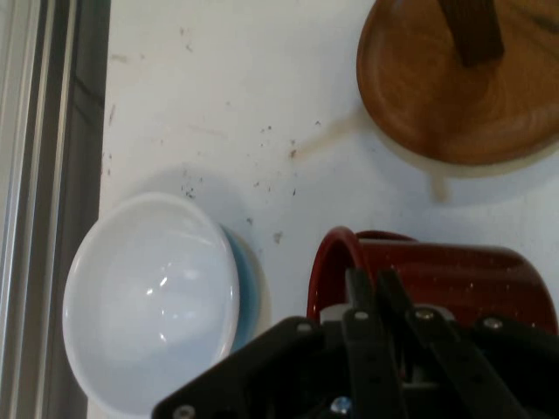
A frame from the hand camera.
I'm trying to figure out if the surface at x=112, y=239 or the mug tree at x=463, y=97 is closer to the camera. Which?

the mug tree at x=463, y=97

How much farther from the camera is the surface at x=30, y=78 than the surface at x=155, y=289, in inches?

approximately 6.2 inches

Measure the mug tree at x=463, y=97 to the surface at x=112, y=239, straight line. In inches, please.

approximately 9.5 inches

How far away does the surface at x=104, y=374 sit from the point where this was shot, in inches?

approximately 13.3 inches

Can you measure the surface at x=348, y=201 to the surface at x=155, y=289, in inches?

approximately 5.9 inches

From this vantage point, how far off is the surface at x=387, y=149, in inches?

approximately 13.5 inches

